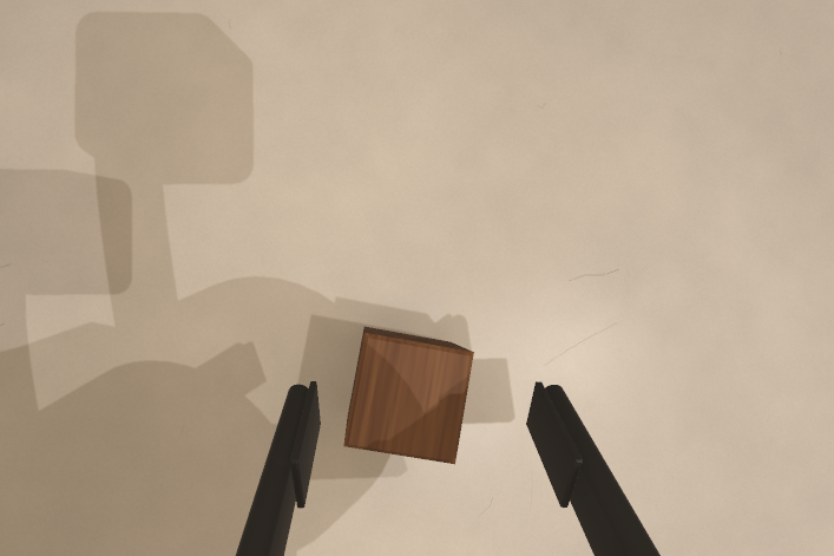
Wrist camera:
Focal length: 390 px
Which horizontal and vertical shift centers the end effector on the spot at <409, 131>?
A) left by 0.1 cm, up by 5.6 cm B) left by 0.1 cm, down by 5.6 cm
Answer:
A
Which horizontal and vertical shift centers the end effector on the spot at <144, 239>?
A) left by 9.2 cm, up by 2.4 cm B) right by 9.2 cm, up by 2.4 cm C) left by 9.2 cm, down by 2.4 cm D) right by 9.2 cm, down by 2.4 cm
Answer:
A
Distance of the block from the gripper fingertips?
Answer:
0.9 cm
